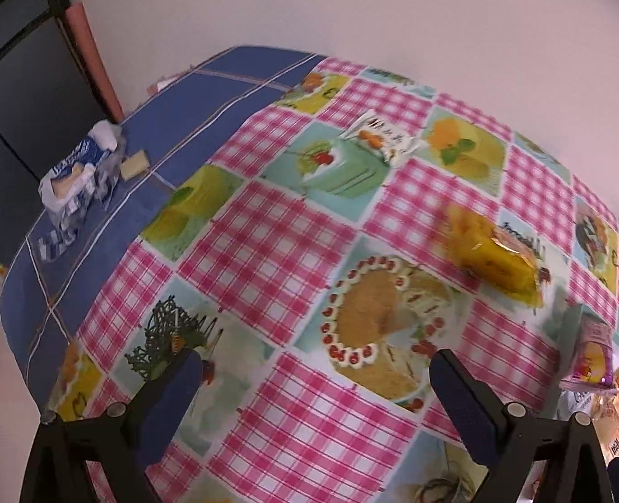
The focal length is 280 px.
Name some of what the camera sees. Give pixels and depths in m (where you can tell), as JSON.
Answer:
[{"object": "pink-purple packet", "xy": [592, 355]}, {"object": "yellow cake packet", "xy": [498, 258], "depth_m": 0.181}, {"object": "small white snack packet", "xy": [381, 136], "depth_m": 0.269}]

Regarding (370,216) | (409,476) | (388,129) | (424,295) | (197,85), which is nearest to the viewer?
(409,476)

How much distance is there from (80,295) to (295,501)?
28.5cm

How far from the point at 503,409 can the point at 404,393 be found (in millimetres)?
130

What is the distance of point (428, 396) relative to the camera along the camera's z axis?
17.4 centimetres

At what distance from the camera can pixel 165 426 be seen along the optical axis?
2.65 inches

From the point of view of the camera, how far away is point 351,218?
0.807ft

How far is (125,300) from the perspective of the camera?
215 mm

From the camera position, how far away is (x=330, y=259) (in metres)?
0.229

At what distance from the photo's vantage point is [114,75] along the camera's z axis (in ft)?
2.617

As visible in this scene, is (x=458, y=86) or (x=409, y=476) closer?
(x=409, y=476)

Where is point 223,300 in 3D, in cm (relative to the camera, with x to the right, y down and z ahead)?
(-7.0, 3.9, 21.4)

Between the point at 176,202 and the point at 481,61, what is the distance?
1.395 feet

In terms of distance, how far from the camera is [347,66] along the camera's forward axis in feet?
1.189

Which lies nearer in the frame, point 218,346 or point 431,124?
point 218,346

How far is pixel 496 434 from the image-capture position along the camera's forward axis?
0.172 feet

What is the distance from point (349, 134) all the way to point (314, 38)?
0.877 ft

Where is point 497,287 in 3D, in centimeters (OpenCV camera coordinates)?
(17.1, 3.0, 21.0)
